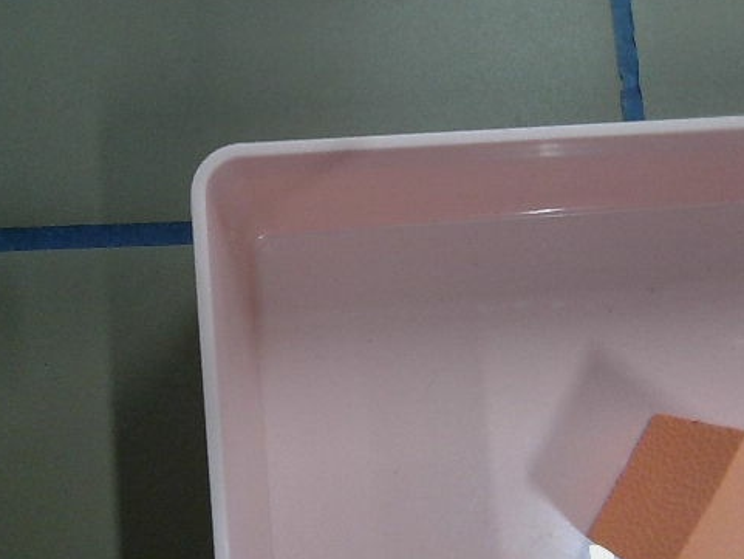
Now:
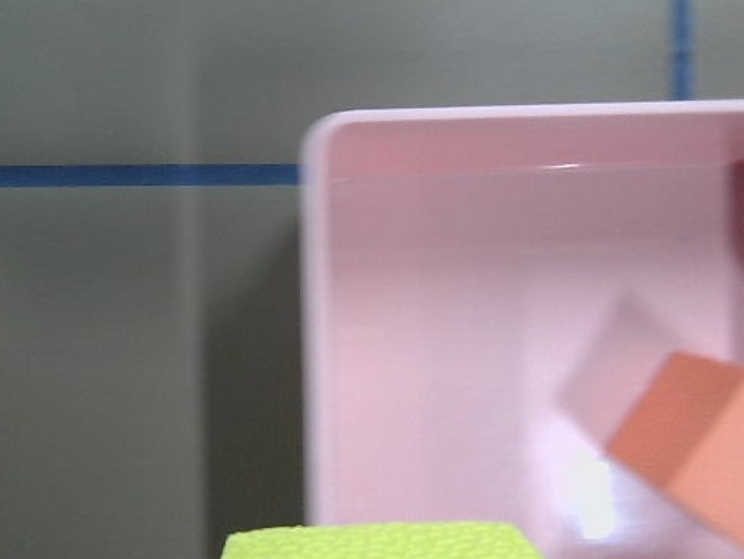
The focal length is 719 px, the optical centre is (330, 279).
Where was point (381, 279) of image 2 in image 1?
[317, 347]
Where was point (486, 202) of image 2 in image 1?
[431, 255]
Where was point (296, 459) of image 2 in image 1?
out of view
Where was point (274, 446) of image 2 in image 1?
[197, 553]
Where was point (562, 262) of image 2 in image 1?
[521, 319]
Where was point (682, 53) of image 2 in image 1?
[637, 89]
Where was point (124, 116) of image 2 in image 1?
[18, 174]
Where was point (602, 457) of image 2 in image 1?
[588, 544]
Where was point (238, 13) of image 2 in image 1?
[147, 59]
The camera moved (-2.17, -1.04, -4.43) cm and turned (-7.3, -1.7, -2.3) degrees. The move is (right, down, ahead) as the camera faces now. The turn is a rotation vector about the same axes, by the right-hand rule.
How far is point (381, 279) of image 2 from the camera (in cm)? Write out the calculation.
In image 1: (317, 347)
Lens distortion: small
With the camera's turn undone = (317, 347) rotated by (7.3, 1.7, 2.3) degrees = (337, 255)
Disparity in x = 337 - 381 = -44 px
Pixels from centre = 337 - 330 = 7 px
Depth = (focal length * move right - pixels from centre * move ahead) / disparity = (719 * (-2.17) - 7 * (-4.43)) / (-44) = (-1560.23 - (-31.01)) / (-44) = -1529.22 / (-44) = 34.8 cm
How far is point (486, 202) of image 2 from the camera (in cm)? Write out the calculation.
In image 1: (431, 255)
Lens distortion: small
With the camera's turn undone = (431, 255) rotated by (7.3, 1.7, 2.3) degrees = (457, 167)
Disparity in y = 167 - 202 = -35 px
Pixels from centre = 167 - 279 = -112 px
Depth = (focal length * move down - pixels from centre * move ahead) / disparity = (719 * (-1.04) - (-112) * (-4.43)) / (-35) = (-747.76 - 496.16) / (-35) = -1243.92 / (-35) = 35.5 cm
